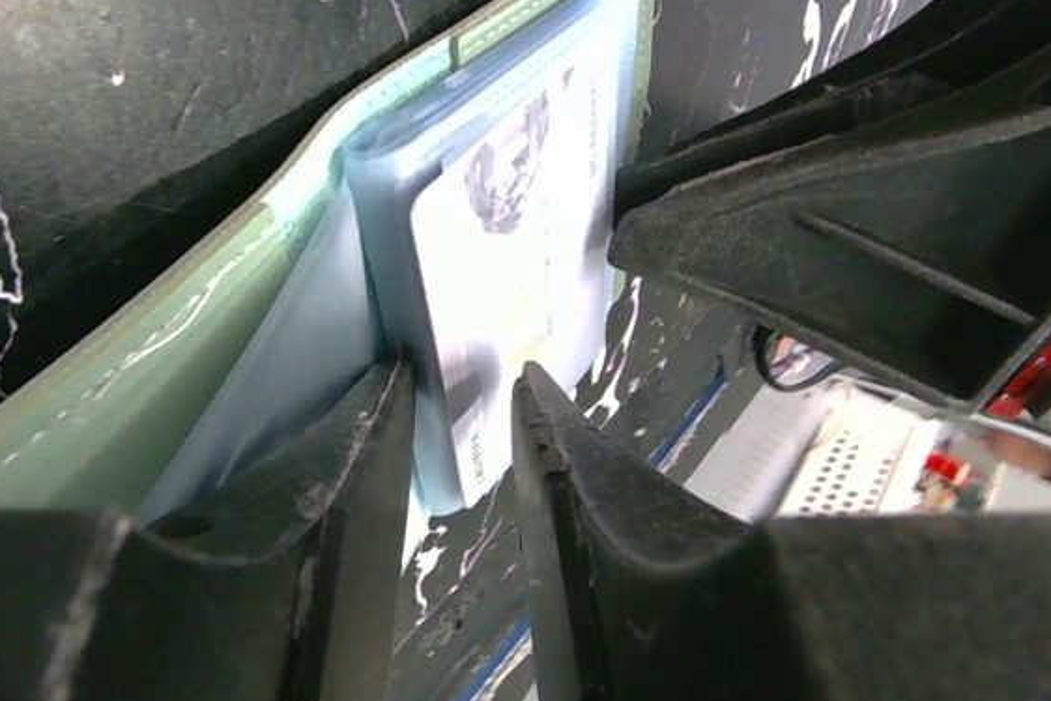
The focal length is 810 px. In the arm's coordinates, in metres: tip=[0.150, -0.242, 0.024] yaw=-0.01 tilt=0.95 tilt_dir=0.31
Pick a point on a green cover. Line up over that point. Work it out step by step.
Green cover: pixel (73, 443)
Spot straight below the gripper: (457, 369)
Offset right in the picture: about -0.062 m
Offset up in the picture: about 0.027 m (as if seen from straight overhead; perspective puts the point's pixel below the landing spot)
Picture right, in the arm's axes = (cos(yaw), sin(yaw)) = (cos(-0.01), sin(-0.01)) = (1.000, -0.010)
Picture up, in the arm's axes = (-sin(yaw), cos(yaw)) = (0.010, 1.000)
Move = offset right * picture right + offset up * picture up = -0.062 * (1.000, -0.010) + 0.027 * (0.010, 1.000) = (-0.062, 0.028) m
New position = tip + move = (0.150, -0.242) + (-0.062, 0.028) = (0.088, -0.214) m
Distance to move = sqrt((-0.062)^2 + 0.028^2) = 0.068 m
Lined up to begin with (within 0.02 m)? 0.068 >= 0.02, so no
